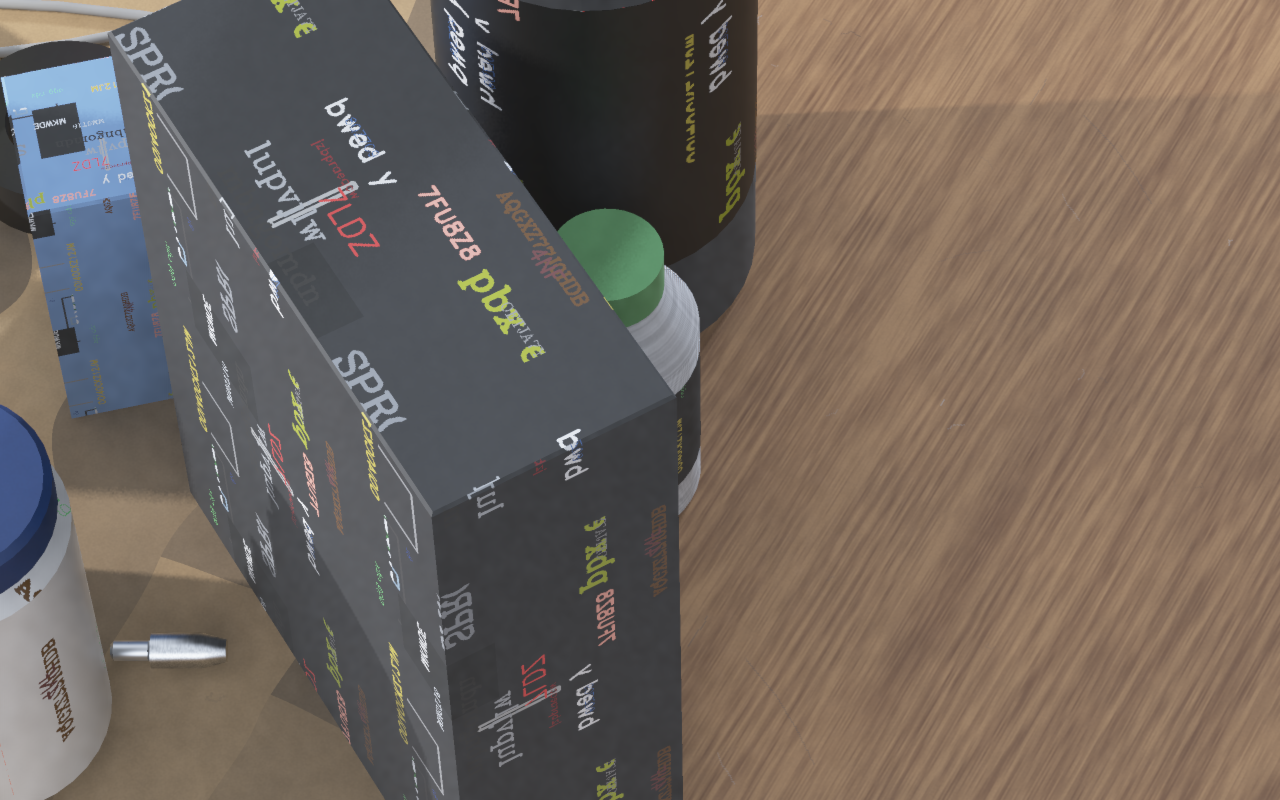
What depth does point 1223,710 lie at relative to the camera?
1176 millimetres

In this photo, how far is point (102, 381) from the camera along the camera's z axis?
1224 mm

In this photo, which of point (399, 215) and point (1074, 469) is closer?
point (399, 215)

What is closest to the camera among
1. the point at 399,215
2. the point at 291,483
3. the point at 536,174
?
the point at 399,215

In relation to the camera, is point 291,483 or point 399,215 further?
point 291,483

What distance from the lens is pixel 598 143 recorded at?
116.2cm

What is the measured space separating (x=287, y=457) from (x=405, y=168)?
3.67 inches

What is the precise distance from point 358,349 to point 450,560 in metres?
0.053

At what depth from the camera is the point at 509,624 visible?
102.8 centimetres

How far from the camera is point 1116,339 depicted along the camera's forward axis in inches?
49.09

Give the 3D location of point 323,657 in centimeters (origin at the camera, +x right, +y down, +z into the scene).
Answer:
(-8.3, 6.8, 115.4)

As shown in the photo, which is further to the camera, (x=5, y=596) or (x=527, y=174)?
(x=527, y=174)

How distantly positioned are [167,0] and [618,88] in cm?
23.0

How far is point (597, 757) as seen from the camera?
43.33 inches

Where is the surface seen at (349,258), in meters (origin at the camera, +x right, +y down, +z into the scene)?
(-0.067, -0.033, 1.015)

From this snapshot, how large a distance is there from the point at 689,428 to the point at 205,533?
13.9cm

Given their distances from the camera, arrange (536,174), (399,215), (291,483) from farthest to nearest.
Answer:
(536,174), (291,483), (399,215)

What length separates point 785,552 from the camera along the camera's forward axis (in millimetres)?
1207

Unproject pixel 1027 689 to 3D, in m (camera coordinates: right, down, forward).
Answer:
(0.104, 0.078, 1.181)

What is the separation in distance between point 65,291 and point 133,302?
2.1cm

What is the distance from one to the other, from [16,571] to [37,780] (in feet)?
0.296

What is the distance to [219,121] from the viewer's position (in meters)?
1.039

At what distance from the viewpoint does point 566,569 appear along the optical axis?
1.023m
